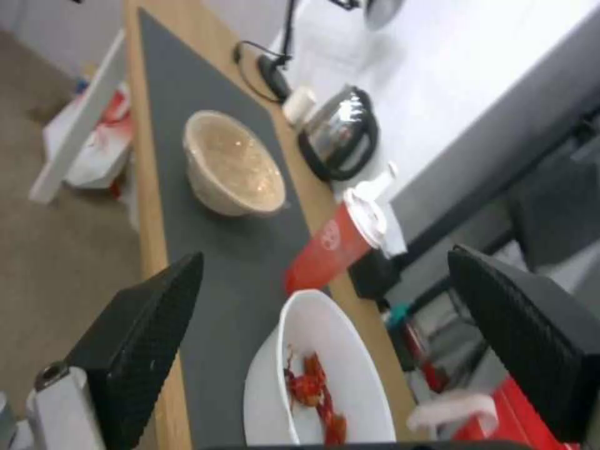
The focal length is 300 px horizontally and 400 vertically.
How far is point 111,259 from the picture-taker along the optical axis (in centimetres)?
118.4

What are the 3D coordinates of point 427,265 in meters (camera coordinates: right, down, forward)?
(0.528, 0.128, 1.261)

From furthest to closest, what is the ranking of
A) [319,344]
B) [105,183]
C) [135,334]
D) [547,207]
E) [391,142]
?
[105,183], [391,142], [547,207], [319,344], [135,334]

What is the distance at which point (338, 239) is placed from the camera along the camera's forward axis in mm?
496

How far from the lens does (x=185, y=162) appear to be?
20.02 inches

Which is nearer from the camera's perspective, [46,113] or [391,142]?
[391,142]

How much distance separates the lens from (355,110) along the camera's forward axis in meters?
0.92

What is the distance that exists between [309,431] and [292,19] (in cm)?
96.8

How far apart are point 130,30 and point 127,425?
0.64m

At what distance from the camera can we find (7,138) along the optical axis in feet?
3.59

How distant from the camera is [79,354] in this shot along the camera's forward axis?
0.07 metres

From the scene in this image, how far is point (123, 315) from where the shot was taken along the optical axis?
8.1cm

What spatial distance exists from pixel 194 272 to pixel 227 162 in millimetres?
464

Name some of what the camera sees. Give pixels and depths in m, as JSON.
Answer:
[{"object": "white bowl", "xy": [319, 375], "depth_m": 0.484}]

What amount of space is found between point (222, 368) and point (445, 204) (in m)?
0.90

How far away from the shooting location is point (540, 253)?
0.98 metres

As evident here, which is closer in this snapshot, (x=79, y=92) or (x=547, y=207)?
(x=547, y=207)

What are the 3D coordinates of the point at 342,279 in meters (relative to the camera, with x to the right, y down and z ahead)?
(0.107, 0.106, 0.794)
